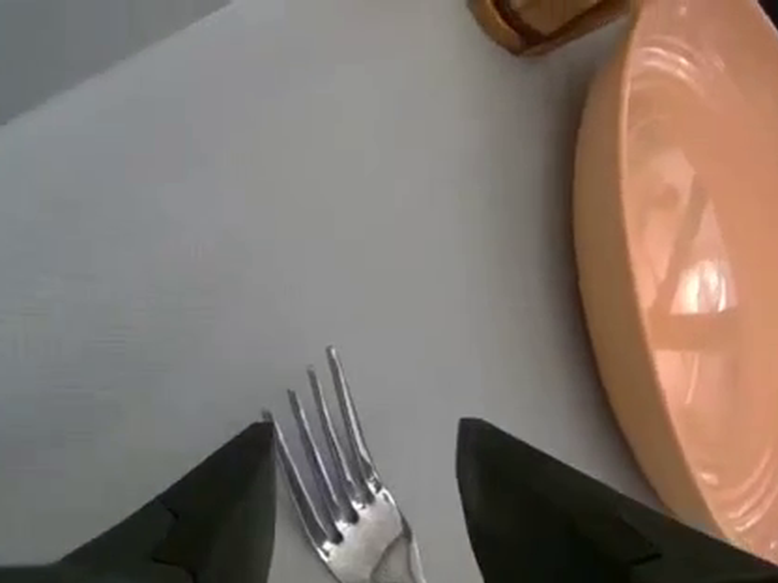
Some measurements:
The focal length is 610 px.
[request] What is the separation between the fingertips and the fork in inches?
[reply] Approx. 1.8 in
